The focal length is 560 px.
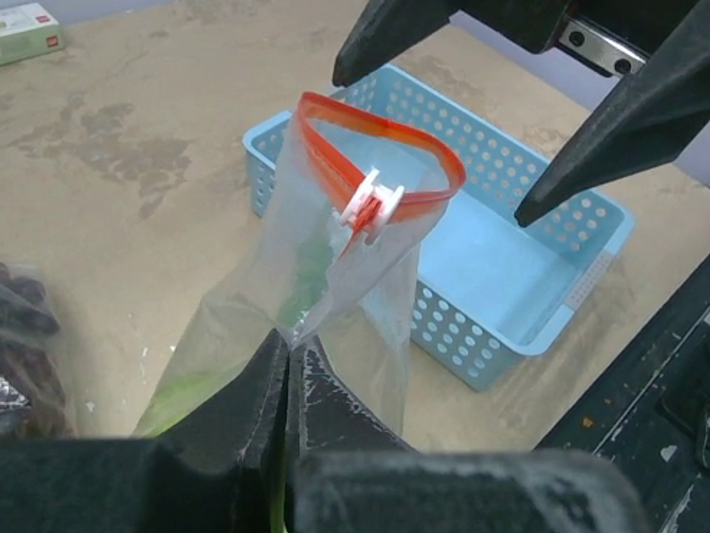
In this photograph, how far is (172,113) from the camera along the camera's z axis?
1.963ft

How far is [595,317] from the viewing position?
532 mm

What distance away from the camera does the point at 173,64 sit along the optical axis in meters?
0.654

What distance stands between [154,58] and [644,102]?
2.073 ft

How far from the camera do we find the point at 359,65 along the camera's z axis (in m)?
0.186

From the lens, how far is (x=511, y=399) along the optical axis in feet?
1.514

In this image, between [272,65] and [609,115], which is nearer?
[609,115]

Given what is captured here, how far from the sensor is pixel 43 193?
1.631ft

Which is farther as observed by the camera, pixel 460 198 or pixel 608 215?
pixel 460 198

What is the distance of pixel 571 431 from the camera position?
0.457 metres

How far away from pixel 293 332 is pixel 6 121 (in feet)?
1.820

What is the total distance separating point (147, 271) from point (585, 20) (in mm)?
381

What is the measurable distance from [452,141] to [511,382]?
247 millimetres

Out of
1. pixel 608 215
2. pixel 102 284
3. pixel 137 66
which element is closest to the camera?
pixel 102 284

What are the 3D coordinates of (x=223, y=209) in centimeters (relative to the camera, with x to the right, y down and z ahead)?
(-12.5, -5.4, 52.7)

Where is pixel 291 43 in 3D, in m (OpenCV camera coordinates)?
(-0.084, -0.295, 0.727)

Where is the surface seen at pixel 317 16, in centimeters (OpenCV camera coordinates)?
(-5.4, -35.7, 78.3)

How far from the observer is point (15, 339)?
32.8cm

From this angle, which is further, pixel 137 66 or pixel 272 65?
pixel 272 65

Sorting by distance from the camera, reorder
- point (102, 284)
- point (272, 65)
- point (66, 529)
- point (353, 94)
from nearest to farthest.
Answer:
point (66, 529), point (102, 284), point (353, 94), point (272, 65)

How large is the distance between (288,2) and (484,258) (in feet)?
1.645

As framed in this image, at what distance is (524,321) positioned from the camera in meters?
0.511

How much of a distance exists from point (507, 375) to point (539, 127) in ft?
1.211
